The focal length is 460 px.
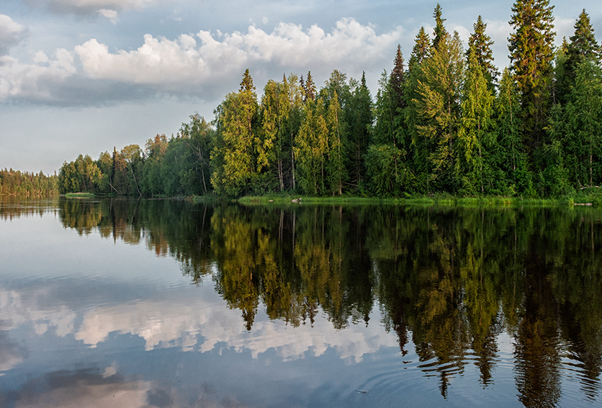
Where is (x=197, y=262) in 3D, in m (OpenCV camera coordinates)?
(-3.58, 2.01, 16.32)

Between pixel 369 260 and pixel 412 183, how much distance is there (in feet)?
128

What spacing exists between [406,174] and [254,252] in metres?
37.5

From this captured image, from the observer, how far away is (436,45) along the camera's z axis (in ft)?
181

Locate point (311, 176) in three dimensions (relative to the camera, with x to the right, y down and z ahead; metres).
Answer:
(1.37, -3.70, 60.53)

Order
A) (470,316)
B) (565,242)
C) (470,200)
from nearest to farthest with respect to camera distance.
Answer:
(470,316) → (565,242) → (470,200)

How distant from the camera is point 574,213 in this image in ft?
113

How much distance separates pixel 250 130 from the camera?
68.5m

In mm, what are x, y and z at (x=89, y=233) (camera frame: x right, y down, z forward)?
(-12557, 1685, 27931)

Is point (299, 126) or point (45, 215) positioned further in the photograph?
point (299, 126)

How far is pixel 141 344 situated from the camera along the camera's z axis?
8122mm

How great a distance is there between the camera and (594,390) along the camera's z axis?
5860 mm

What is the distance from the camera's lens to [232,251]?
1864 centimetres

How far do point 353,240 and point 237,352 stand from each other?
552 inches

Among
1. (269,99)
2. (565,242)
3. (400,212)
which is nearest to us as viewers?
(565,242)

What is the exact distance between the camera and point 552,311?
9281 millimetres

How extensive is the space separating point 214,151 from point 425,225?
49.2m

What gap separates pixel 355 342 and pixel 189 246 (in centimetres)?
1424

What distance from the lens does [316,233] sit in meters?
24.4

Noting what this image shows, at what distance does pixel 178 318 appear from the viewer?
9550 millimetres

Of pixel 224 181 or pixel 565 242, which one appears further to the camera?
pixel 224 181

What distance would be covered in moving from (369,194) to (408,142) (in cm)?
829

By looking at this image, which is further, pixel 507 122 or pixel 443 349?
pixel 507 122
